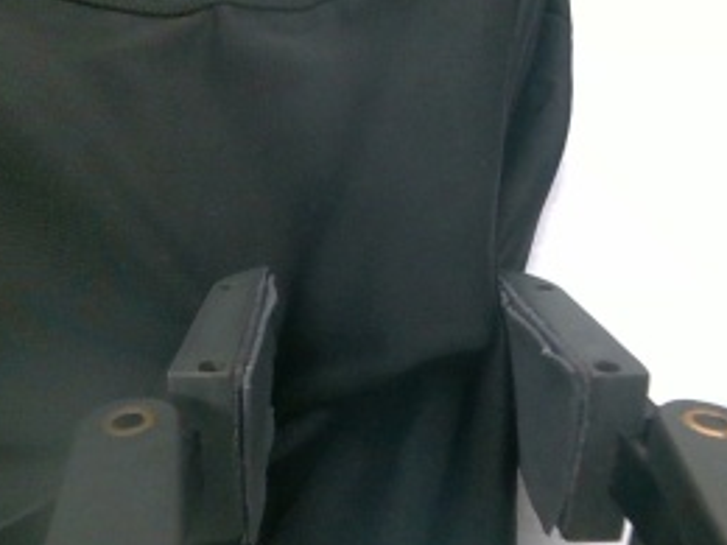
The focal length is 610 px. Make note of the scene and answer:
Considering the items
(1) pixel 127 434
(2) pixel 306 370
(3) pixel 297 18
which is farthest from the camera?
(3) pixel 297 18

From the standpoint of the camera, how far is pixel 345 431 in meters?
0.123

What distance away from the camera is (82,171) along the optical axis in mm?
162

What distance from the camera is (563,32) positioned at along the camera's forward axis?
0.164 m

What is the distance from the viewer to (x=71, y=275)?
0.517ft

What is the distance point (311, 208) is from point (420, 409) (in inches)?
2.45

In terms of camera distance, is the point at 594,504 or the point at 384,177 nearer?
the point at 594,504

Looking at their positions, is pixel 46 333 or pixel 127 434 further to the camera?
pixel 46 333

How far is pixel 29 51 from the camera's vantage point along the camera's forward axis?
0.566 ft

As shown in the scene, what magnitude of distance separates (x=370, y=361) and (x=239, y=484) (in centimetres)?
5.6

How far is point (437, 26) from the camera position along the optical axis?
6.42 inches

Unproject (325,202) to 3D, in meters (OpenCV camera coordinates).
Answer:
(-0.010, -0.018, 0.156)

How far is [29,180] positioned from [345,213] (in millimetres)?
88

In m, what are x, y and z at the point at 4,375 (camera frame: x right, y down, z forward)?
(-0.092, 0.027, 0.149)

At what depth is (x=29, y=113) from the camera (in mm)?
166

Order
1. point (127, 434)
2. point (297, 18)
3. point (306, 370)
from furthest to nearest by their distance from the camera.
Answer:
1. point (297, 18)
2. point (306, 370)
3. point (127, 434)

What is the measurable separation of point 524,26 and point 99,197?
0.392ft

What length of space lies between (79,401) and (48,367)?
14 millimetres

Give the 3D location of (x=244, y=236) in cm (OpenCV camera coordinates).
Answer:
(-3.1, -1.0, 15.8)

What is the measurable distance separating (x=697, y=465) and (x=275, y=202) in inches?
4.67

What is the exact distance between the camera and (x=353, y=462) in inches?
4.67

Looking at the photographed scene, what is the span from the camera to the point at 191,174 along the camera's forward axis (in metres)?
0.163

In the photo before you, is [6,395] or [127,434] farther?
[6,395]
